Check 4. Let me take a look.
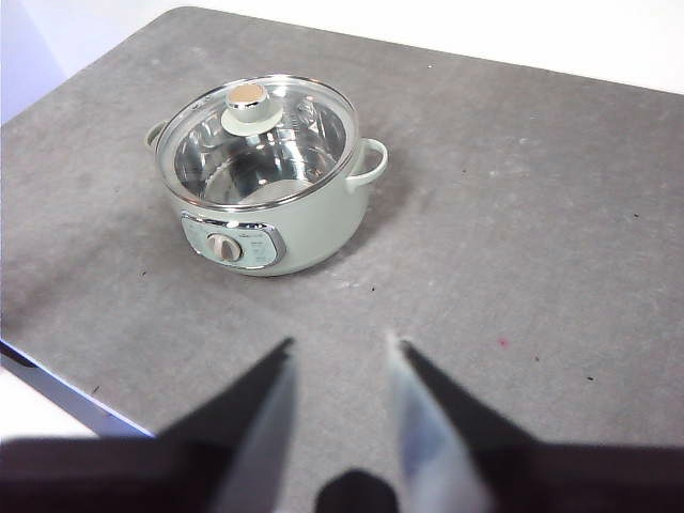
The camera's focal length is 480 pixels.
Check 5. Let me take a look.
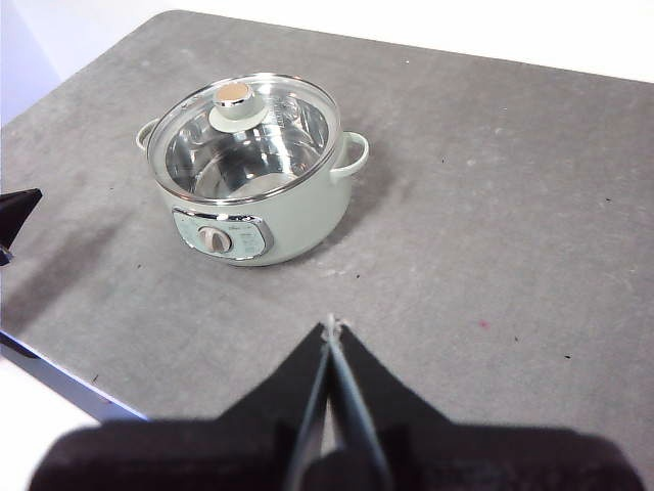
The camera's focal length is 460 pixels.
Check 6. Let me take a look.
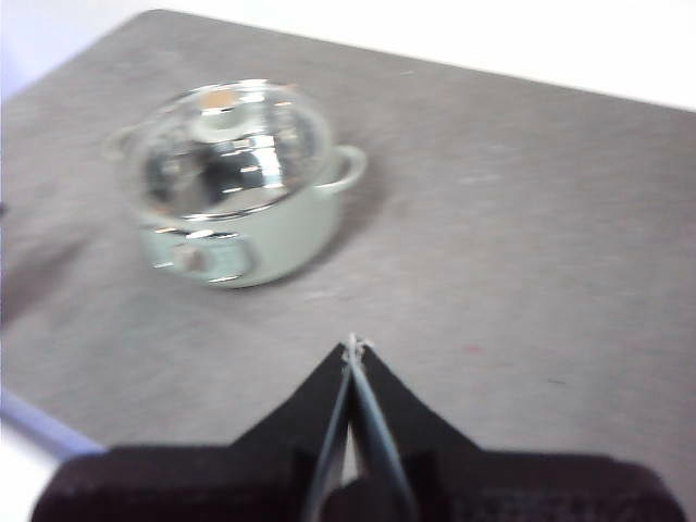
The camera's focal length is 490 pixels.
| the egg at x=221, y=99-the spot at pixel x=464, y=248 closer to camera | The egg at x=221, y=99. |
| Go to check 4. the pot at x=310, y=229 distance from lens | 52.7 centimetres. |
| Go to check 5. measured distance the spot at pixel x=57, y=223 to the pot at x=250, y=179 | 29.6 centimetres. |
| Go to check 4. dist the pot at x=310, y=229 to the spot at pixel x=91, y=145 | 48.1 centimetres. |
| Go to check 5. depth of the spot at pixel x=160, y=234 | 65.0 centimetres. |
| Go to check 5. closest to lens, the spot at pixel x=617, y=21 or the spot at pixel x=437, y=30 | The spot at pixel x=617, y=21. |
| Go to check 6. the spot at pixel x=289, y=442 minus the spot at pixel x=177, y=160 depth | -52.6 centimetres. |
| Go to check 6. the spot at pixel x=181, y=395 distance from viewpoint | 51.3 centimetres. |
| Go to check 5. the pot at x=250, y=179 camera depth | 66.3 centimetres. |
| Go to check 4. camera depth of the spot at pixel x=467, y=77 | 81.2 centimetres. |
